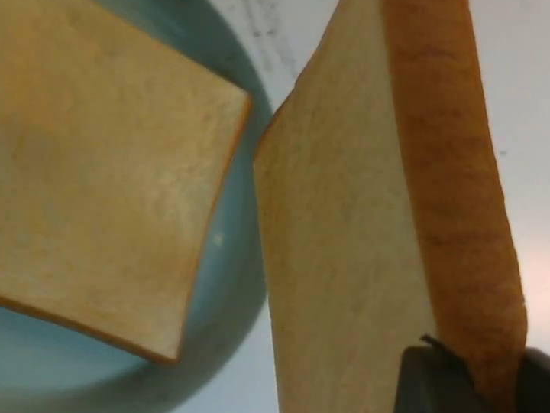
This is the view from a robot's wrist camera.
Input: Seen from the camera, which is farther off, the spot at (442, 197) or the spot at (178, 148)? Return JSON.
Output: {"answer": "spot at (178, 148)"}
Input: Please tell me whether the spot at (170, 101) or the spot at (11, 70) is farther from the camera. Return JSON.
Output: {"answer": "spot at (170, 101)"}
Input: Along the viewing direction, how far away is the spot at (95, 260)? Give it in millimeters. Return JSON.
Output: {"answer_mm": 230}
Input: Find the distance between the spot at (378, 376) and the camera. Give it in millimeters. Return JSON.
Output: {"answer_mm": 137}
